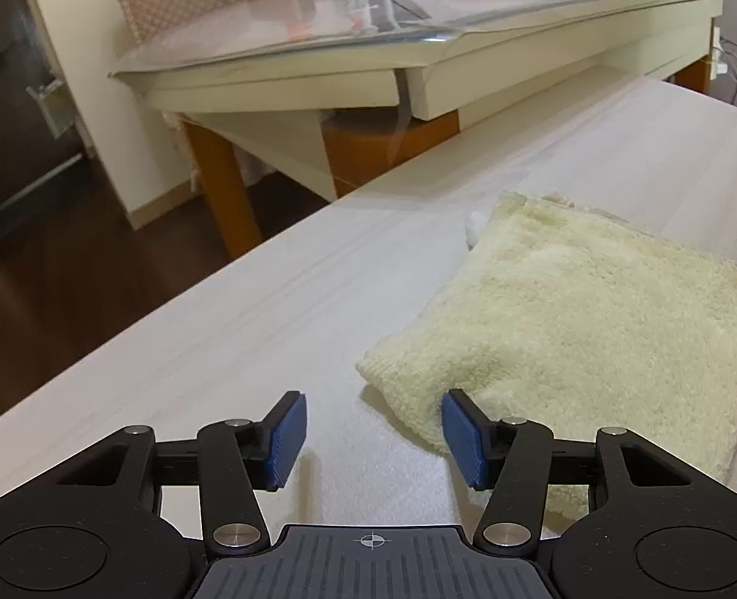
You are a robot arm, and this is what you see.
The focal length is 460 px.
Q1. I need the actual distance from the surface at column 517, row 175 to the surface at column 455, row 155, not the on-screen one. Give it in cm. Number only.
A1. 5.1

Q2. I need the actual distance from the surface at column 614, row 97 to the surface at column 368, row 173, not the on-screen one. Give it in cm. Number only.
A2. 24.0

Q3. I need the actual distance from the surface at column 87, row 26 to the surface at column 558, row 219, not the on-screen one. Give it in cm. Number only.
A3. 161.6

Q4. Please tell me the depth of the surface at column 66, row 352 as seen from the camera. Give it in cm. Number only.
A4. 121.3

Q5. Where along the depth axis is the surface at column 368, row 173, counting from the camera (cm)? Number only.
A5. 33.7

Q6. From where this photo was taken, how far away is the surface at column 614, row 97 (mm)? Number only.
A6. 344

